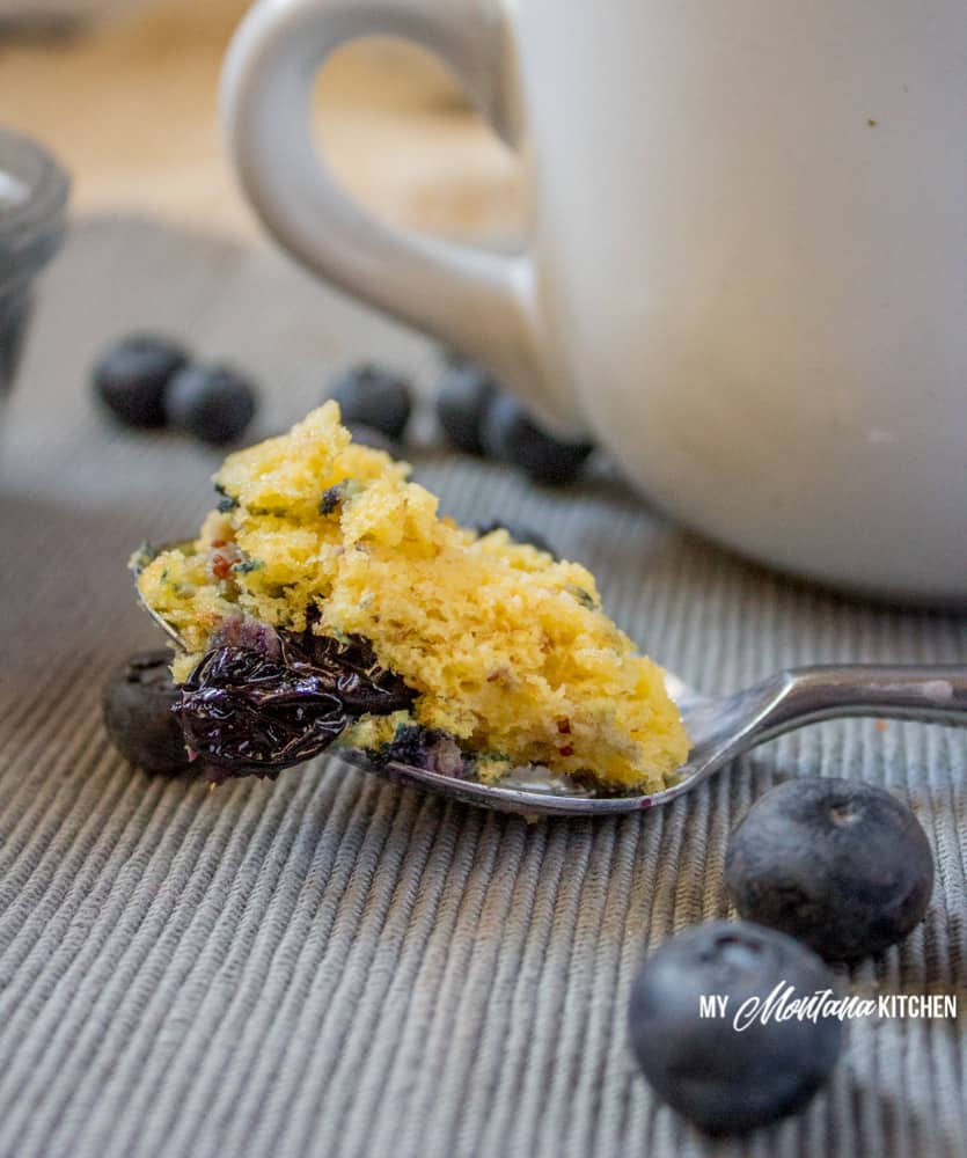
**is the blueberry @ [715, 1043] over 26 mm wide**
No.

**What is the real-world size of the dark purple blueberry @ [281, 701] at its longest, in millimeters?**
17 mm.

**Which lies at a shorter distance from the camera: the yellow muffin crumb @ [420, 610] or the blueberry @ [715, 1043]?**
The blueberry.

